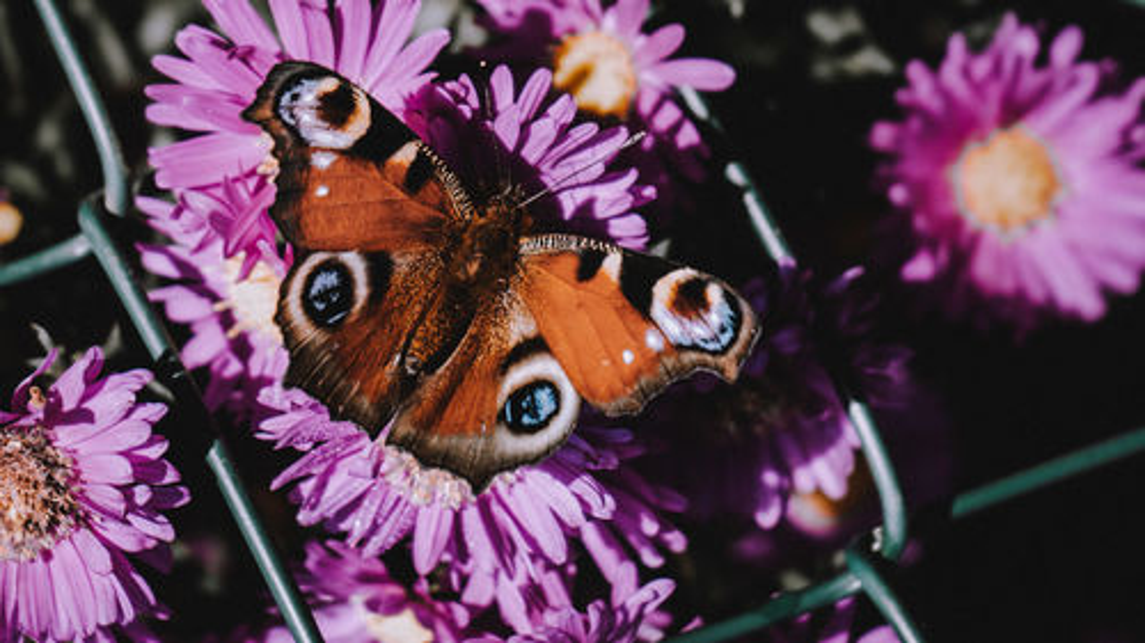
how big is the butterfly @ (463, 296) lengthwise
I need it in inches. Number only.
2.1
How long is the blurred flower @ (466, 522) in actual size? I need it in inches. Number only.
1.8
